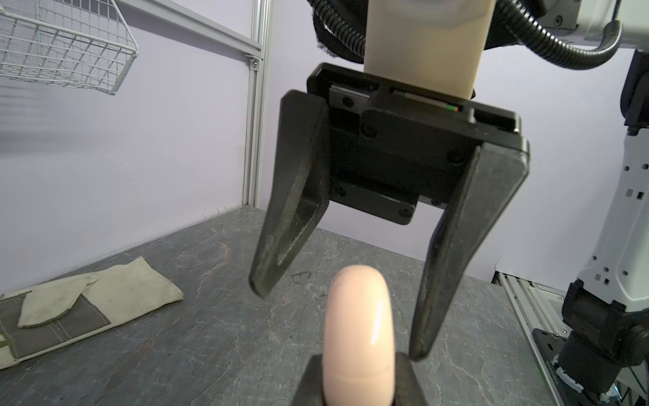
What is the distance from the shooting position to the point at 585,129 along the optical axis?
54.7 cm

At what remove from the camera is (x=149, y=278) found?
45.0cm

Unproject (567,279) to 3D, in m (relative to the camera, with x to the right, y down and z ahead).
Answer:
(0.601, 0.176, 0.612)

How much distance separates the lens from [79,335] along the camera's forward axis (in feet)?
1.115

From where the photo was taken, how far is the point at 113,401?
0.926 ft

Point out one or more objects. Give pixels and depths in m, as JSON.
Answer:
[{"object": "pink round charging case", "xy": [358, 356], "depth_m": 0.070}]

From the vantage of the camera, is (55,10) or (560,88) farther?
(560,88)

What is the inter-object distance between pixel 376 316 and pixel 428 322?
0.074ft

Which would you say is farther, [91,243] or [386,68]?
[91,243]

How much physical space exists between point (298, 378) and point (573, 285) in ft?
1.259

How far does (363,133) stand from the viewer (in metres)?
0.127

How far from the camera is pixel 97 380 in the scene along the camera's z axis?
0.985ft

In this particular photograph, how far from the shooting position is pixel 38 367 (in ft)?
1.008

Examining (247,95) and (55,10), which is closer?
(55,10)

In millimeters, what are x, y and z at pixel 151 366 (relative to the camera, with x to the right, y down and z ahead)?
(-190, 170, 320)

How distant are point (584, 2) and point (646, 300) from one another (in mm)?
335

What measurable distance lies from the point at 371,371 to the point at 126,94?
0.603m

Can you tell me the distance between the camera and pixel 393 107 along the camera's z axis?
0.115 meters
